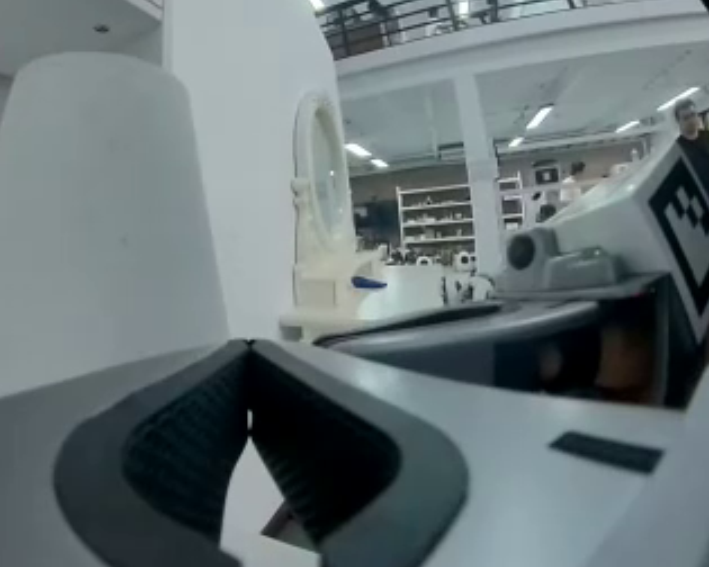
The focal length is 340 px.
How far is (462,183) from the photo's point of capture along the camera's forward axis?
6160 millimetres

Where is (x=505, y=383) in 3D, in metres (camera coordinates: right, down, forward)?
(0.052, 0.035, 0.124)

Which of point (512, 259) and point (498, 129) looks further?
point (498, 129)

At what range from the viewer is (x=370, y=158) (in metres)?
5.725

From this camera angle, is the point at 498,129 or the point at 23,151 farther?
the point at 498,129

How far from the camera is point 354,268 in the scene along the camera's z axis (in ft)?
4.368

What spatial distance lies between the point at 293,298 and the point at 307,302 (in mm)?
47

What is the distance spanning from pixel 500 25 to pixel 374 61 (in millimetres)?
1314

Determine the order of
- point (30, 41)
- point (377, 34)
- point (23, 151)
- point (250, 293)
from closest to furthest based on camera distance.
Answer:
point (23, 151), point (30, 41), point (250, 293), point (377, 34)

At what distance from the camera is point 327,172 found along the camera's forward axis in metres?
1.599

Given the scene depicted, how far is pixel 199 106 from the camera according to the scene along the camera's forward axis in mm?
595

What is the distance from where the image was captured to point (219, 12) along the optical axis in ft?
2.068

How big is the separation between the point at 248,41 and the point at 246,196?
486 mm

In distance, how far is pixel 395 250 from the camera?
6.743 meters

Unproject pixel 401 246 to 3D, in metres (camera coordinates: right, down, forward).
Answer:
(0.908, -0.686, 6.748)

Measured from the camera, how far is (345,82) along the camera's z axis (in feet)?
10.336

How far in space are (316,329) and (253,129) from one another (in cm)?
61.5

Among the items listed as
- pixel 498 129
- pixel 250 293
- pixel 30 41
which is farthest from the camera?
pixel 498 129

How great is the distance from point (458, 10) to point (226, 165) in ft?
12.734

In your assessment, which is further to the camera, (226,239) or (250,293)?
(250,293)

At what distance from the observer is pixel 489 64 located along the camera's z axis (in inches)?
112.88

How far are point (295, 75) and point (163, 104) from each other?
4.122 feet

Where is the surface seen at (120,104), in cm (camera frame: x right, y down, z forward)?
(-9.9, -7.3, 10.8)
